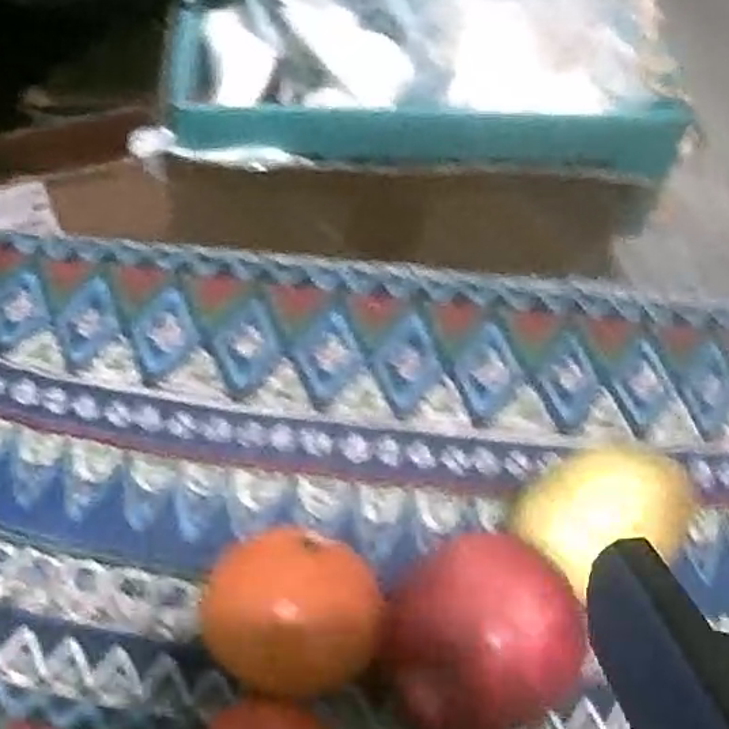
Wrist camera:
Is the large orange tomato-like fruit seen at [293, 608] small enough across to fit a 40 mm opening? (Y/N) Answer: N
